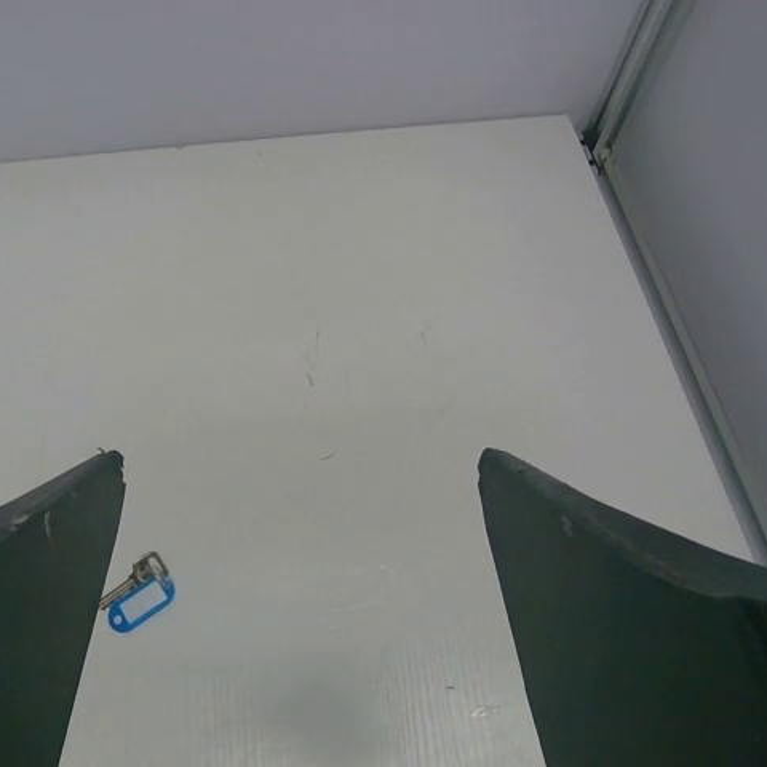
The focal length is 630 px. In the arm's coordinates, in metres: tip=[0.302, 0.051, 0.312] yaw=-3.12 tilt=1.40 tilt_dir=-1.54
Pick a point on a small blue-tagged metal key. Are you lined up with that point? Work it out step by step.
Small blue-tagged metal key: pixel (149, 568)
Spot straight below the gripper: (324, 644)
Offset right in the picture ≈ -0.122 m
Offset up in the picture ≈ 0.050 m
Picture right, in the arm's axes = (cos(yaw), sin(yaw)) = (cos(-3.12), sin(-3.12)) = (-1.000, -0.022)
Picture up, in the arm's axes = (-sin(yaw), cos(yaw)) = (0.022, -1.000)
Move = offset right · picture right + offset up · picture up = -0.122 · (-1.000, -0.022) + 0.050 · (0.022, -1.000) = (0.123, -0.047) m
Goal = tip + move = (0.302, 0.051) + (0.123, -0.047) = (0.425, 0.004) m
Distance to move = √(0.123² + (-0.047)²) = 0.132 m
Lined up (within 0.02 m)? 0.132 ≥ 0.02, so no
